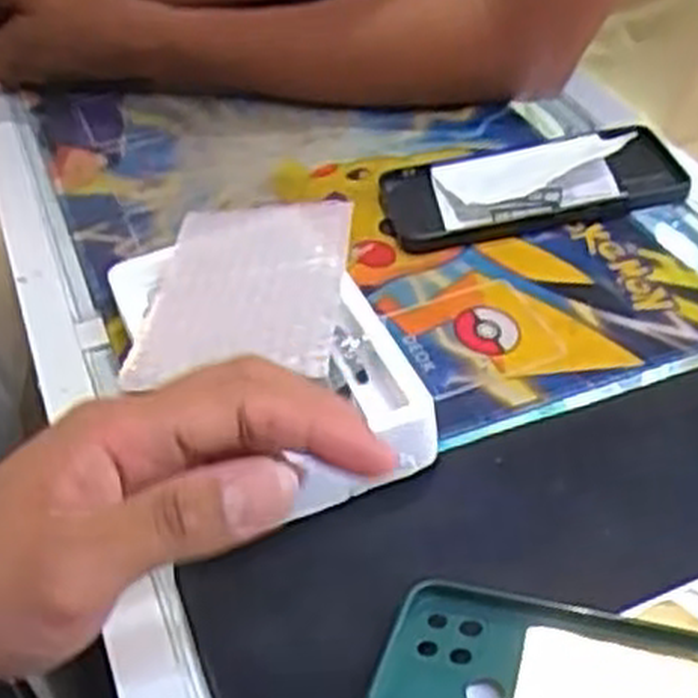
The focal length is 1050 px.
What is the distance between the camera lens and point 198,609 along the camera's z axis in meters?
0.430

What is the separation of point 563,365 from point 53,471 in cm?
29.0

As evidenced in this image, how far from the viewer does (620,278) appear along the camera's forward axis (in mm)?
576

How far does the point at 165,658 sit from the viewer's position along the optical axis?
1.360ft

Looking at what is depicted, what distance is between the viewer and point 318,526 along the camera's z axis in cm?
45.8

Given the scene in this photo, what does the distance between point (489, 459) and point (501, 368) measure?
0.063m

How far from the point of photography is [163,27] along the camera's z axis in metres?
0.744

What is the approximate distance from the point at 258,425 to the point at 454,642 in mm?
132

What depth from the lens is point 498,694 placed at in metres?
0.371

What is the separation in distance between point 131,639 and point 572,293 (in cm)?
29.6

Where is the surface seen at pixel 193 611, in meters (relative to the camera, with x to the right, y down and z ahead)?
(-0.064, 0.110, 0.429)

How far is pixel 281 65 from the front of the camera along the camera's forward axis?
29.61 inches

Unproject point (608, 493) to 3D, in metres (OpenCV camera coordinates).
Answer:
(0.115, 0.065, 0.456)

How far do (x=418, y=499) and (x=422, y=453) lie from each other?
21 mm

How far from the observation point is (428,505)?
0.459 meters

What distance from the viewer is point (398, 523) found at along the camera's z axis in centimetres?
45.2

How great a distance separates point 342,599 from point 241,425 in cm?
13.6

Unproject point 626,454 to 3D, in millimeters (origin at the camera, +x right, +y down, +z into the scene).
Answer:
(126, 49, 470)

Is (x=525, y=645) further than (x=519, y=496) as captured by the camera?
No
